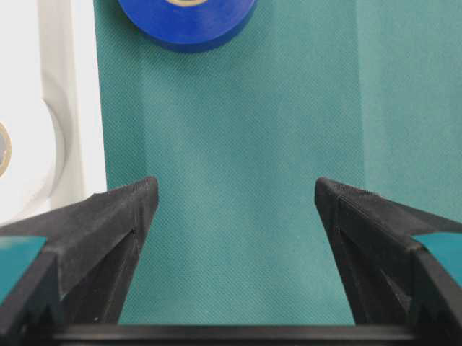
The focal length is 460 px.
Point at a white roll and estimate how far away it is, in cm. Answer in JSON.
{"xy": [34, 142], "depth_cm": 22.5}
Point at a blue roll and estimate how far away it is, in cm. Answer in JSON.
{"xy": [182, 25], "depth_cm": 22.6}
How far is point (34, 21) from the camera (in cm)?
24.5
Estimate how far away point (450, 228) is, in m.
0.104
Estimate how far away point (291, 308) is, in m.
0.241
